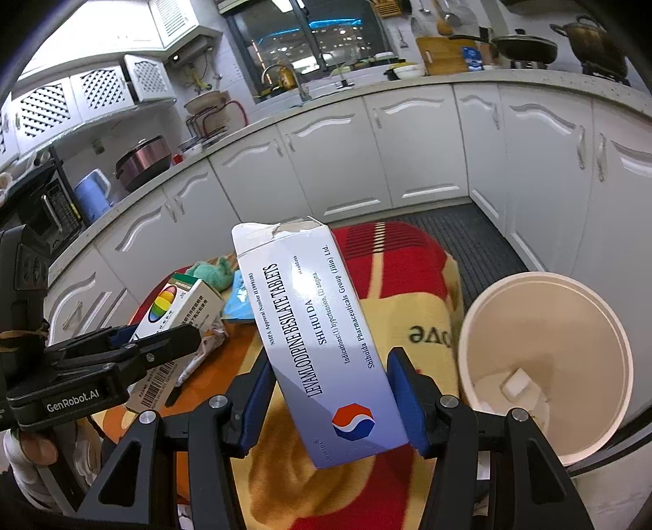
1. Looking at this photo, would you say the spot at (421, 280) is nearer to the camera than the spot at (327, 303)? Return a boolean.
false
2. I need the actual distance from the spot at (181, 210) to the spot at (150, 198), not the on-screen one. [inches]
7.4 in
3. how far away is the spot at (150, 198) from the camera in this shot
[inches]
31.8 in
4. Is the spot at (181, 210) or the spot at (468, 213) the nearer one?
the spot at (181, 210)
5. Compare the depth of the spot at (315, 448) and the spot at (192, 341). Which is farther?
the spot at (192, 341)
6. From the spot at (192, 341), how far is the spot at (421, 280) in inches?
8.6 in
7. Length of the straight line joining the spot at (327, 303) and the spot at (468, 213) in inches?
54.2 in
